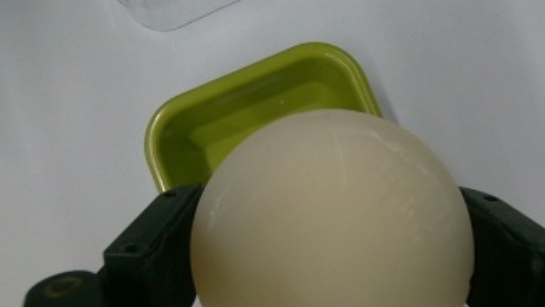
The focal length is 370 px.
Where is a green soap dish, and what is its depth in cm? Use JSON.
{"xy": [307, 79], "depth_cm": 15.8}
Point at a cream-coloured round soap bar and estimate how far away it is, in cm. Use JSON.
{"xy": [334, 242], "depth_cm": 7.5}
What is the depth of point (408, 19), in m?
0.178
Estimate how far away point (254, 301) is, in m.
0.078
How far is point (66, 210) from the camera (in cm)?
18.5
